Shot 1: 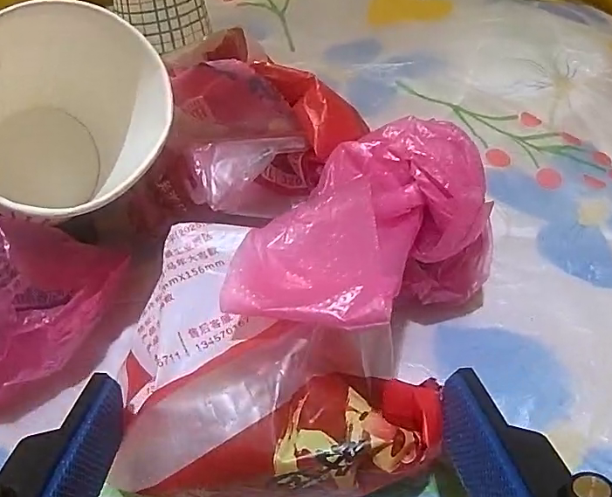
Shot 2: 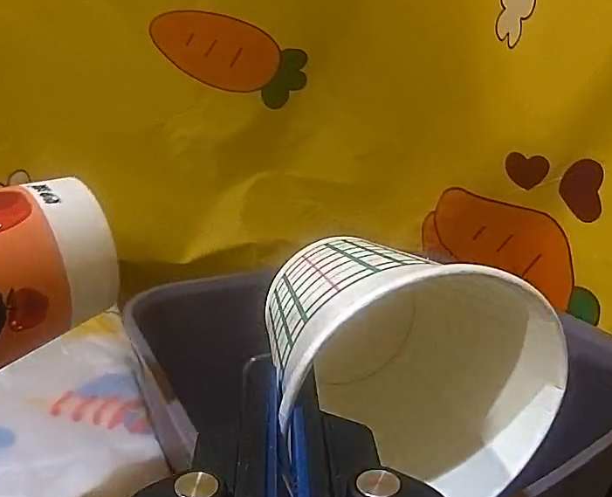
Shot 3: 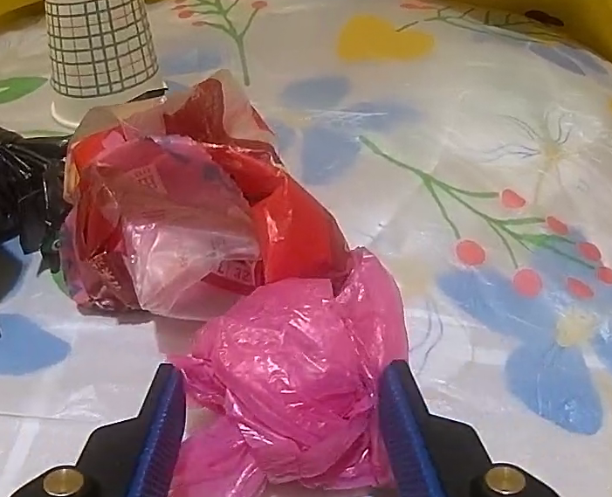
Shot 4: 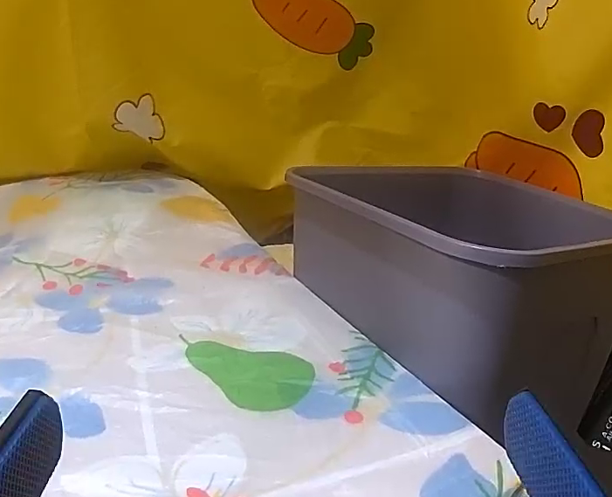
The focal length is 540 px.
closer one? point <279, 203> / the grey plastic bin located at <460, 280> The grey plastic bin located at <460, 280>
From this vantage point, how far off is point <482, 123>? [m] 0.615 m
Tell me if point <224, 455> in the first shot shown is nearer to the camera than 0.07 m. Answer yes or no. No
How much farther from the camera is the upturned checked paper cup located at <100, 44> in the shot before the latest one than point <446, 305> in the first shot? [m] 0.065 m
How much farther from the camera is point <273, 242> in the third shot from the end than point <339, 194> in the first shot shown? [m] 0.462 m
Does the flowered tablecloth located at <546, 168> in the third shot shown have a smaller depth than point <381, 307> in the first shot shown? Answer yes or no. No
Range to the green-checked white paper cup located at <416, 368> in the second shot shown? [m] 0.156 m
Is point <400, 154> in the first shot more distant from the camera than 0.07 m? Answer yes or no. Yes
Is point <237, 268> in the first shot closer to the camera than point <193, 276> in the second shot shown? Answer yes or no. Yes
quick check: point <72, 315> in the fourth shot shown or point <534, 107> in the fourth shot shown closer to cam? Point <72, 315> in the fourth shot shown
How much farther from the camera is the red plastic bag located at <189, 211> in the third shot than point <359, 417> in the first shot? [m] 0.029 m
